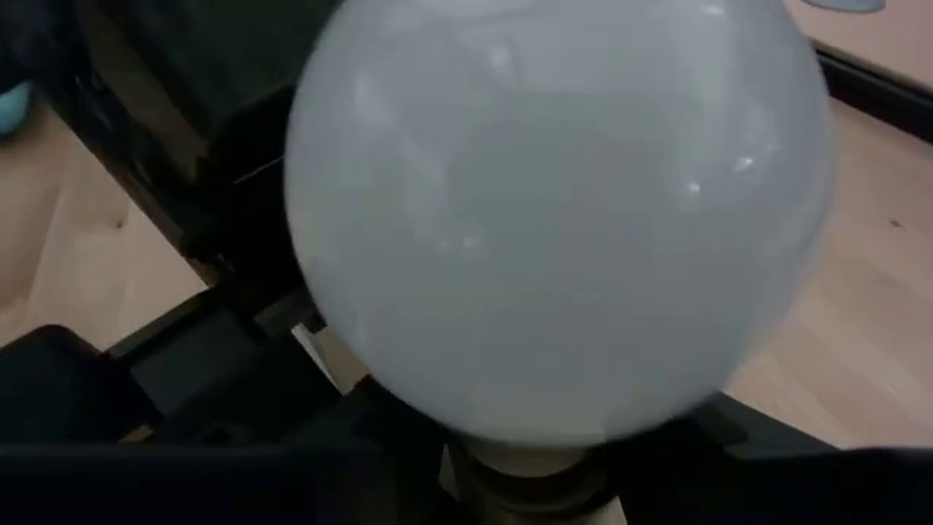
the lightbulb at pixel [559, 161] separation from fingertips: 6 cm
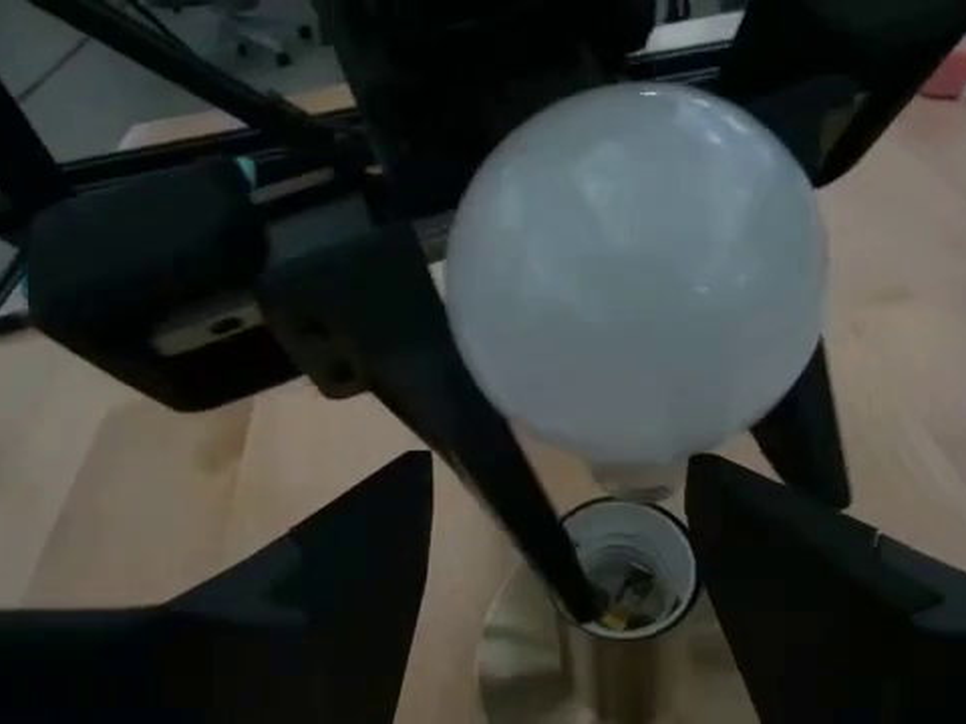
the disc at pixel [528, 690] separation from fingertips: 14 cm
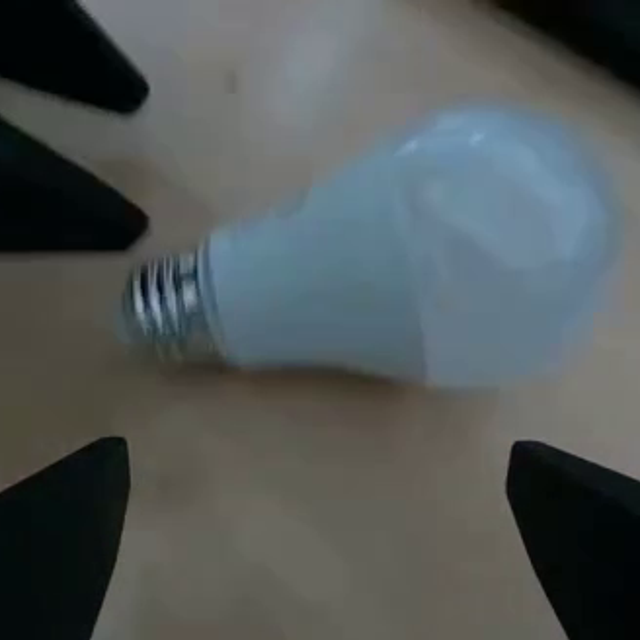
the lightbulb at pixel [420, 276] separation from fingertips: 4 cm
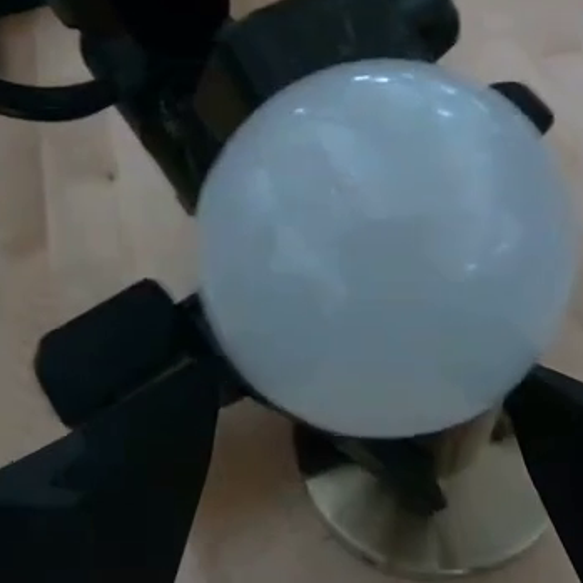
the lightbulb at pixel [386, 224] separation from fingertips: 4 cm
